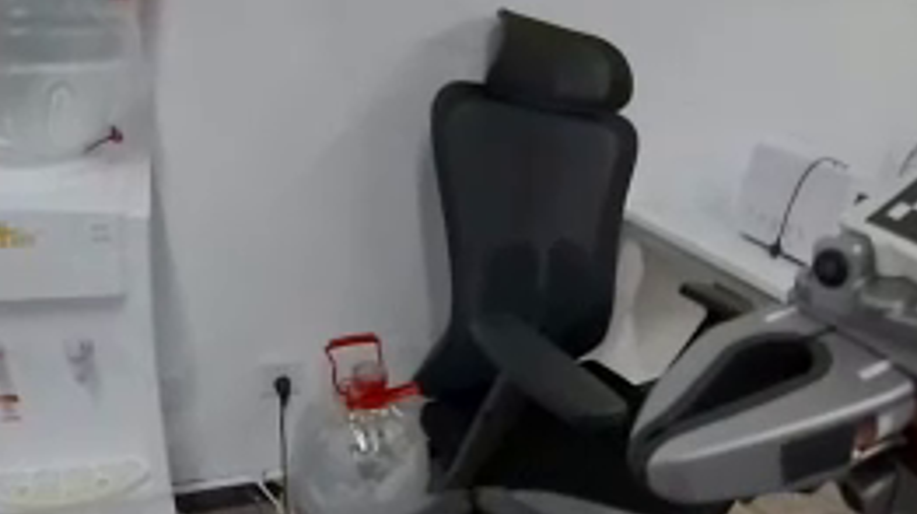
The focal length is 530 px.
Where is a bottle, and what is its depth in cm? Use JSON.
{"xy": [362, 449], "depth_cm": 85.8}
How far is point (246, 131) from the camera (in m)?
0.84
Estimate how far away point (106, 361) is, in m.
0.59
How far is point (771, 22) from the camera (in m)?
1.40
